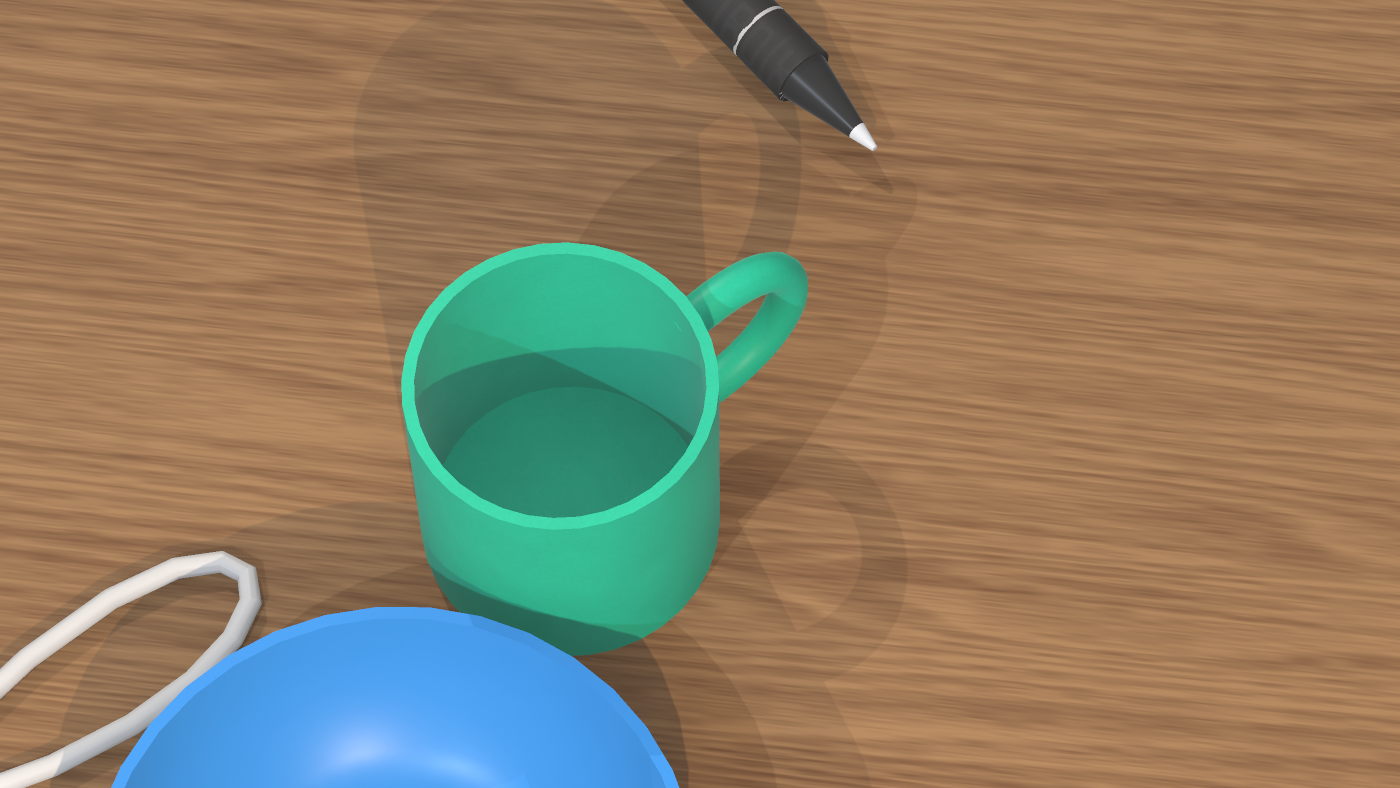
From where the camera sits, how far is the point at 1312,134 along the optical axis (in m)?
1.220

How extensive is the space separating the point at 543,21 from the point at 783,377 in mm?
121

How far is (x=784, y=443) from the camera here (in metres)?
1.184

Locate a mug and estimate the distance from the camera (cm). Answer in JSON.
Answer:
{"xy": [580, 432], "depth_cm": 118.1}

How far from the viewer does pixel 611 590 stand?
1126mm

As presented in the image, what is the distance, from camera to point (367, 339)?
1197 mm

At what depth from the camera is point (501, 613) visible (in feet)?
3.753

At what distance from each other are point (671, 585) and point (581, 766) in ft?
0.168

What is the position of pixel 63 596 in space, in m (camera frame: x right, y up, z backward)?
(-0.158, -0.050, -1.167)

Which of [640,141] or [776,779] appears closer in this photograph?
[776,779]

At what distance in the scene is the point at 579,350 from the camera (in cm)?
116.7

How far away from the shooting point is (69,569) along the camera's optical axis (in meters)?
1.170

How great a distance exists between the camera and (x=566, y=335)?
1159mm

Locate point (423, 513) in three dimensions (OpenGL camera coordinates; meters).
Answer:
(-0.067, -0.029, -1.137)

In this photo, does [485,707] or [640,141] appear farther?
[640,141]

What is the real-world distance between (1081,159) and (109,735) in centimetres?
29.2

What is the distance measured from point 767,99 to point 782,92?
1.0 centimetres
